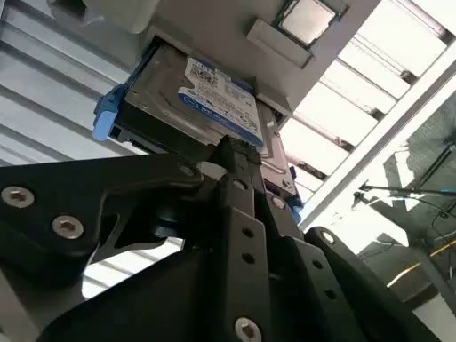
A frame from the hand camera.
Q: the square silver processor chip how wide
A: Approx. 0.034 meters
